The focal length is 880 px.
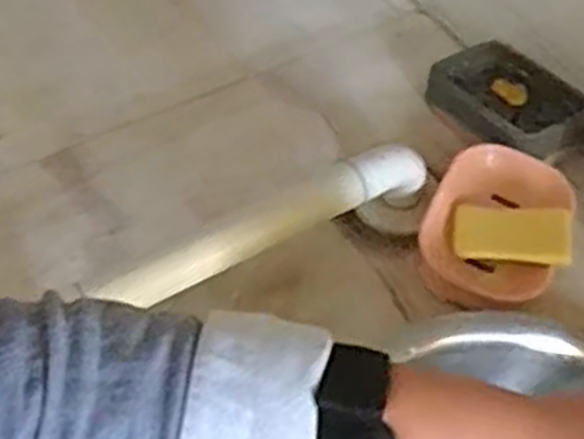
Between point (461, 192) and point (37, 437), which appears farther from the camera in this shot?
point (461, 192)

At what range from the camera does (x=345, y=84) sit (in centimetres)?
83.0

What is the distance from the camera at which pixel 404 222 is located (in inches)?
28.39

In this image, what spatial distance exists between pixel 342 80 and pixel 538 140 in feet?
0.65

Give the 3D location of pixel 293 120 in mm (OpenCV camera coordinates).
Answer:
(1, -88, 778)

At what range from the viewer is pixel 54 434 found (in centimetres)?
27.7

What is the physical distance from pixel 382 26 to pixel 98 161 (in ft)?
1.06

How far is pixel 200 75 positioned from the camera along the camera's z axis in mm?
810

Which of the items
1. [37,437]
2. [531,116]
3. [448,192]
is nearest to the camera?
[37,437]

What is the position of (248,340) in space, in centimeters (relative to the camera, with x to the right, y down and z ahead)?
(-1.4, 3.9, 29.5)

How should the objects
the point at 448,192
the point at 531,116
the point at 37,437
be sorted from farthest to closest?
the point at 531,116 → the point at 448,192 → the point at 37,437

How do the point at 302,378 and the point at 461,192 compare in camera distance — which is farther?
the point at 461,192

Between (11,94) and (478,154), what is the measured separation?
40.7 centimetres

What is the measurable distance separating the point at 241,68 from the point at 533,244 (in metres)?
0.32

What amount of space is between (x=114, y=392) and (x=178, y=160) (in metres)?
0.46

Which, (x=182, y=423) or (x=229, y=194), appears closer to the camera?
(x=182, y=423)

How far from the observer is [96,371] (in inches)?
11.21

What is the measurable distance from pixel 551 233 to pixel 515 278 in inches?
1.76

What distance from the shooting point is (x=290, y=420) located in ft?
0.93

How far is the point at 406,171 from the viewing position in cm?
67.5

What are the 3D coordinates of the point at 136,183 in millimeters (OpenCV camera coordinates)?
(-128, -30, 722)

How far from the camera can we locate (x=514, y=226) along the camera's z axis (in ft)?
2.25

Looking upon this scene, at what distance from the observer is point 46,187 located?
72.1cm
